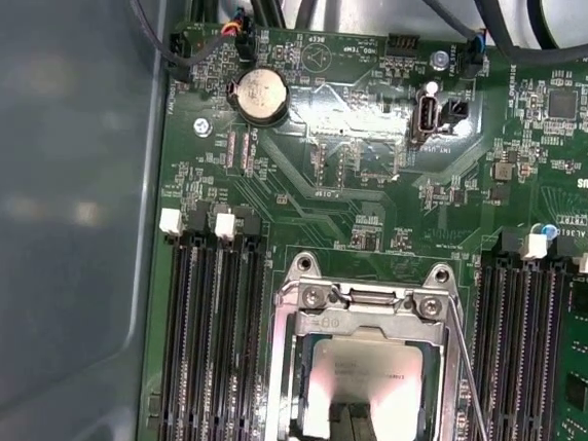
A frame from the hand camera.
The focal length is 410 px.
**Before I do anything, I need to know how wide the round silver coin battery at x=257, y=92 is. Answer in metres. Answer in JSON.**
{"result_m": 0.024}

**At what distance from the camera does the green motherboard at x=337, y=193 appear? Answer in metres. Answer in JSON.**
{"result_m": 0.167}

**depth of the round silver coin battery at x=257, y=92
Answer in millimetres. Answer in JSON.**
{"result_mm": 162}

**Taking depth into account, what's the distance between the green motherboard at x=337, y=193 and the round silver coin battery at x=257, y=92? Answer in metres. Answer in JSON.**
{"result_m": 0.052}

